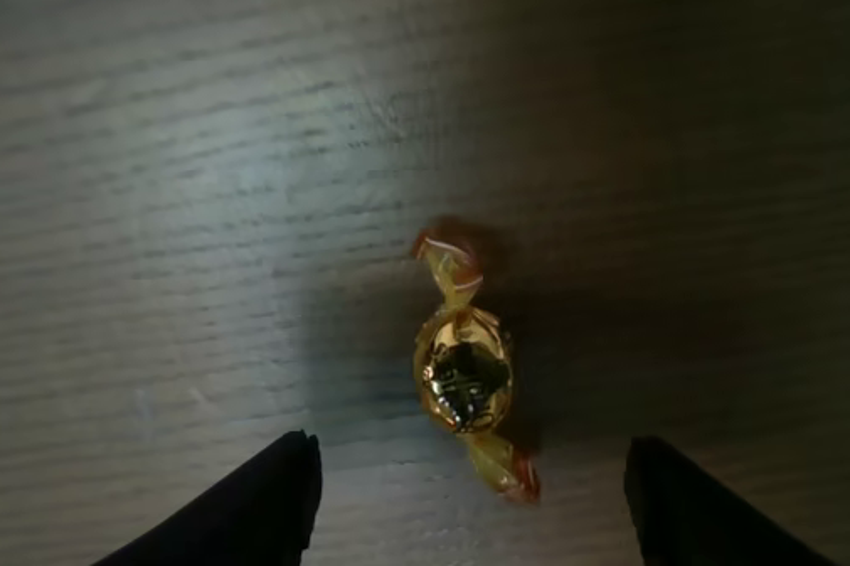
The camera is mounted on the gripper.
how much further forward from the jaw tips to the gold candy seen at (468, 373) 0.7 centimeters
